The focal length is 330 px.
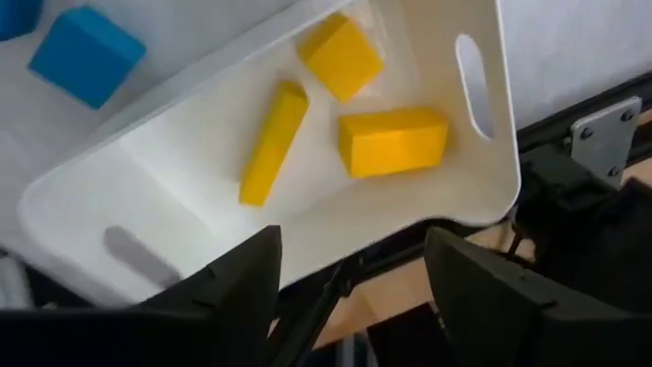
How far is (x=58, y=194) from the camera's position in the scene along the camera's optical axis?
0.439 feet

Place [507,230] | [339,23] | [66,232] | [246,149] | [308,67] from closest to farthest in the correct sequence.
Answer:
[66,232], [339,23], [308,67], [246,149], [507,230]

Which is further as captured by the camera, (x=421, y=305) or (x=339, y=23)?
(x=421, y=305)

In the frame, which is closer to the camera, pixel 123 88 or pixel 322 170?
pixel 123 88

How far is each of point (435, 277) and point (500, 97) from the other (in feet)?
0.282

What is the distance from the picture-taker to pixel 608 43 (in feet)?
0.749

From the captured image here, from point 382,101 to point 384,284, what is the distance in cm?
21.5

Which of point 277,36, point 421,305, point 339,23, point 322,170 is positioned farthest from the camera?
point 421,305

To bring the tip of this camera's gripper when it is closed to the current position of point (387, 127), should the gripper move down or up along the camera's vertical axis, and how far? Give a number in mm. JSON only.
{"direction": "up", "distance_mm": 51}

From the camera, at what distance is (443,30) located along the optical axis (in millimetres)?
154

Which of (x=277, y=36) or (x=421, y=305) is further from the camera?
(x=421, y=305)

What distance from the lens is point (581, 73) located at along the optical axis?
0.780ft

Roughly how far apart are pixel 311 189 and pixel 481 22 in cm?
15.0

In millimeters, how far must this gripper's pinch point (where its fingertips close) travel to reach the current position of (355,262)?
126

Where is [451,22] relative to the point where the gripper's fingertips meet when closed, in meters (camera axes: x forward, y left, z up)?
(0.035, -0.045, 0.089)

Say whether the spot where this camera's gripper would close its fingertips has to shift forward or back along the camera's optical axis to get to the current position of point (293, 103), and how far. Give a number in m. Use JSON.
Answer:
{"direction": "forward", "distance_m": 0.080}

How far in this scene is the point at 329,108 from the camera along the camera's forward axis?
0.686 ft

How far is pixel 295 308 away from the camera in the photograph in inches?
8.53

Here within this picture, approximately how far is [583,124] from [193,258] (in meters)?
0.285

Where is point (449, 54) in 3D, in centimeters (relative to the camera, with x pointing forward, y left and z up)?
(16.0, -6.1, 6.2)

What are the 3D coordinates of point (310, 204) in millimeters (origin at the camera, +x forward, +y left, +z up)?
(249, 11, -16)

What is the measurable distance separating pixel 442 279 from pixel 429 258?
0.044 ft

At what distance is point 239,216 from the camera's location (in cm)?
24.3

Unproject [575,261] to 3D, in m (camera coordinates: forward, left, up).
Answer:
(0.192, -0.147, -0.046)

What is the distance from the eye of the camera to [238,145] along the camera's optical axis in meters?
0.211

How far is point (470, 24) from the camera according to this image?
5.23 inches

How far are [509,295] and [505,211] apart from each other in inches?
4.83
